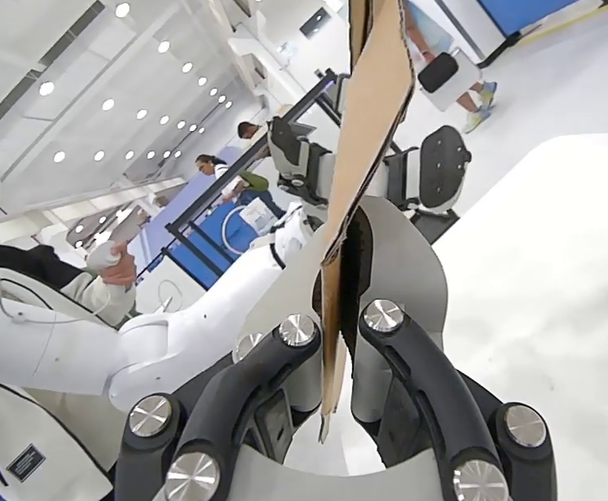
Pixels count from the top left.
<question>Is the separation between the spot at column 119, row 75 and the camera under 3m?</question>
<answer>No</answer>
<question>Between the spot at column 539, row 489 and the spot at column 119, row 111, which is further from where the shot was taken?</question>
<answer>The spot at column 119, row 111</answer>
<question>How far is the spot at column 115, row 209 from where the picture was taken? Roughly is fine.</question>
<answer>5.6m</answer>
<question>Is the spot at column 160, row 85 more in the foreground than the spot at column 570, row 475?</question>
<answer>No</answer>
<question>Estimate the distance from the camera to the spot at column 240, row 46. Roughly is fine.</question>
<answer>5.4m</answer>
